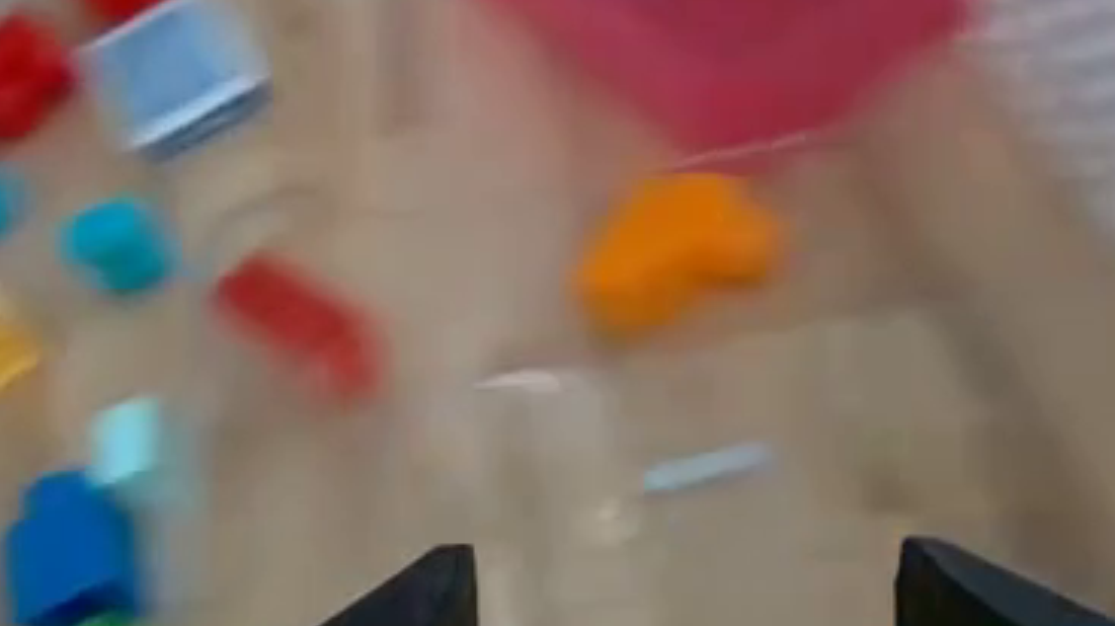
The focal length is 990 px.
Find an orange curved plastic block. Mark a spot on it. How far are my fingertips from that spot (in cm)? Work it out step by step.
Where the fingertips would meet: at (710, 602), depth ≈ 10.9 cm
Orange curved plastic block: at (691, 238), depth ≈ 36.1 cm
Forward = object depth - fingertip depth = 36.1 - 10.9 = 25.2 cm
Right of the fingertips ≈ 1.8 cm
Down from the fingertips ≈ -8.9 cm
Distance = √(forward² + right² + down²) = √(25.2² + 1.8² + (-8.9)²) = 26.8 cm
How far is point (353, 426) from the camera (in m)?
0.377
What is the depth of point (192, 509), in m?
0.370
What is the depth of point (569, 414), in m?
0.366
